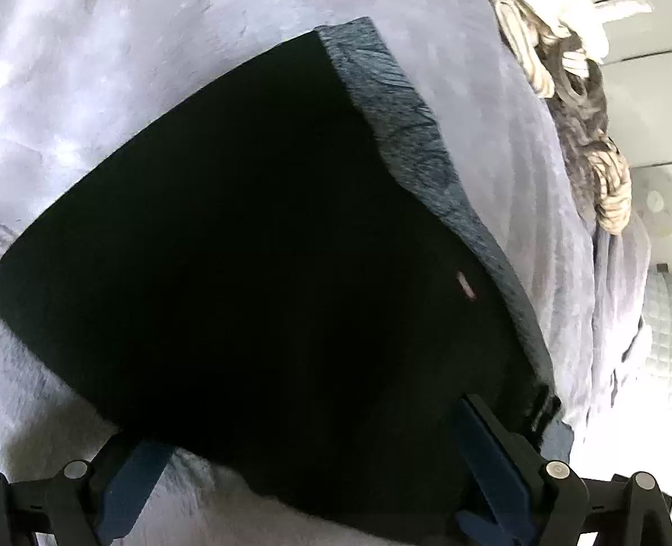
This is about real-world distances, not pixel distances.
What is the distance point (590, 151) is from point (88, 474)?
2.529 feet

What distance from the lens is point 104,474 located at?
0.188 ft

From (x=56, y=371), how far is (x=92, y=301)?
0.078 feet

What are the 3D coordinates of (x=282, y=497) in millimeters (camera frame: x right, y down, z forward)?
(-20, 86, 112)

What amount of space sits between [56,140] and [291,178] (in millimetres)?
85

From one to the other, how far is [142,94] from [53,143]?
3.4 centimetres

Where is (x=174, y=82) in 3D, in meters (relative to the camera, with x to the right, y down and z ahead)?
(-0.056, -0.069, 0.100)

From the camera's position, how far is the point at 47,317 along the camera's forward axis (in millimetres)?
71

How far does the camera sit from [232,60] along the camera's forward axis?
0.116m

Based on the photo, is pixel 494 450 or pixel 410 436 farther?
pixel 410 436

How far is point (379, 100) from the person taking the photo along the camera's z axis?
0.151m

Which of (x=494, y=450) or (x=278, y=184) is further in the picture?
(x=278, y=184)

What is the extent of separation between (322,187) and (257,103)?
0.042m

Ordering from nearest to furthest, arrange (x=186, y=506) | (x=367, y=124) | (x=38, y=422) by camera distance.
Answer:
(x=38, y=422) < (x=186, y=506) < (x=367, y=124)

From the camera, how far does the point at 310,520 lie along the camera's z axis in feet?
0.389

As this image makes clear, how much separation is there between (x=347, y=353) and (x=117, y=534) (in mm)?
105

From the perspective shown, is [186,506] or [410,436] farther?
[410,436]

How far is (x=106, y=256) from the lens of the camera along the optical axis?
84 mm

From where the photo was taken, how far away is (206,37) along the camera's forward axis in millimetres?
108

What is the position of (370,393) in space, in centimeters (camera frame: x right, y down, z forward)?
(1.5, 5.2, 14.3)

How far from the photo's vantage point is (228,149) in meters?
0.110

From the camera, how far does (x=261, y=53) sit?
0.120 meters

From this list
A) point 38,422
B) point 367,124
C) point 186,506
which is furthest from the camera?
point 367,124
